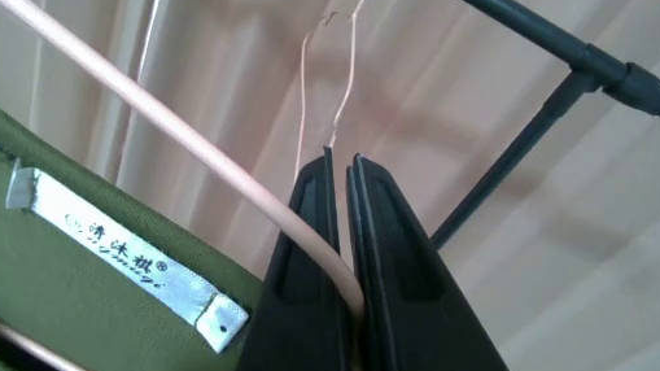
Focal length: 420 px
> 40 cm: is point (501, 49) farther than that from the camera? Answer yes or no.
Yes.
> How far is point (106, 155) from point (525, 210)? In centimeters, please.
87 cm.
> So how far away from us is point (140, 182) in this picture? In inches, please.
37 in.
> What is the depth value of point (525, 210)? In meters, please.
0.78 m.
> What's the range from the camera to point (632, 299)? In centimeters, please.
83 cm.
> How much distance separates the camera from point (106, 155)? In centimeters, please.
91 cm.
